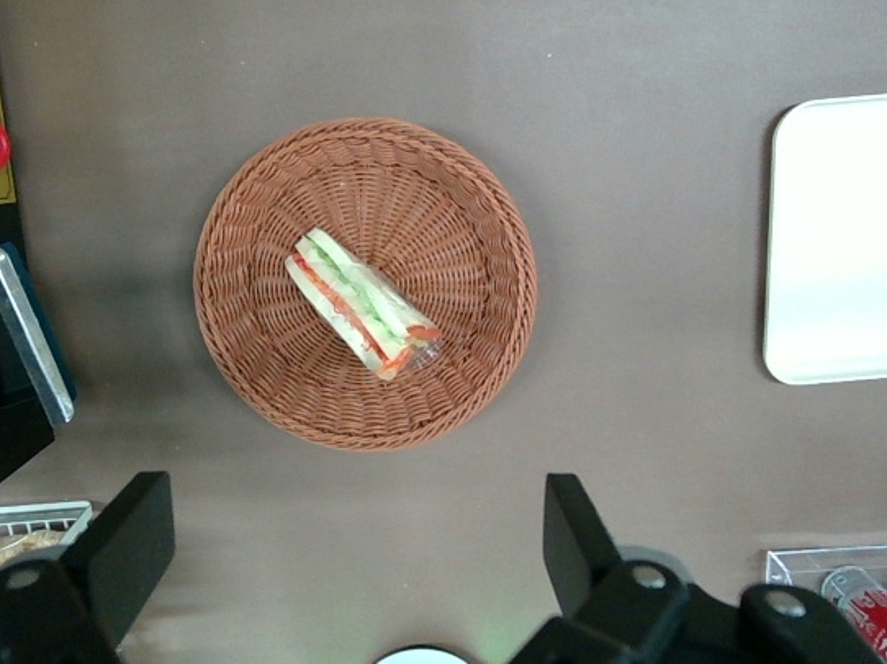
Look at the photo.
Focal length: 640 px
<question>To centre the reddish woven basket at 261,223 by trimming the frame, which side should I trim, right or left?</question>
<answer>right</answer>
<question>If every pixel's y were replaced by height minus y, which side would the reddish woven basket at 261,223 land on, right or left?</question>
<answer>left</answer>
